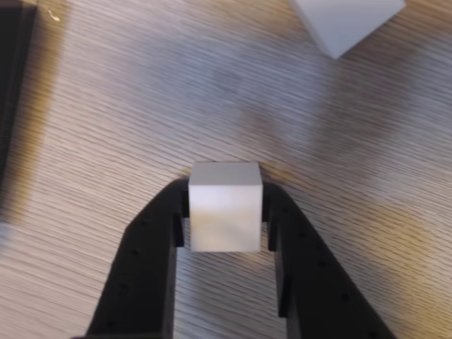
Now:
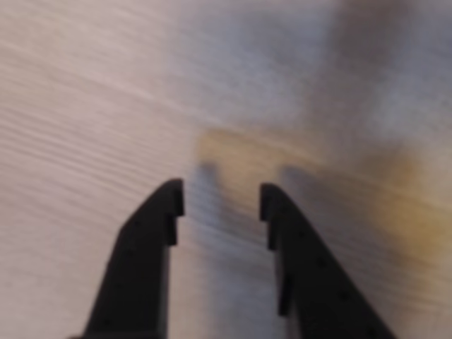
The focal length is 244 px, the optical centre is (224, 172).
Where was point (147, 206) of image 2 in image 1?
on the gripper
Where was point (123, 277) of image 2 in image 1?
on the gripper
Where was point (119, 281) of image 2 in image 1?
on the gripper
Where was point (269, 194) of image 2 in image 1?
on the gripper
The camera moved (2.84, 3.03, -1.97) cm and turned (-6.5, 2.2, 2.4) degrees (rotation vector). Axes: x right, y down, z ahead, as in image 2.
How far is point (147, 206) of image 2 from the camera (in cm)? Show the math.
Same point in image 1: it moves with the camera, so can't triangulate
Estimated depth ≈ 10.5 cm
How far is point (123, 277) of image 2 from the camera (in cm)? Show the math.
Same point in image 1: it moves with the camera, so can't triangulate
Estimated depth ≈ 7.7 cm
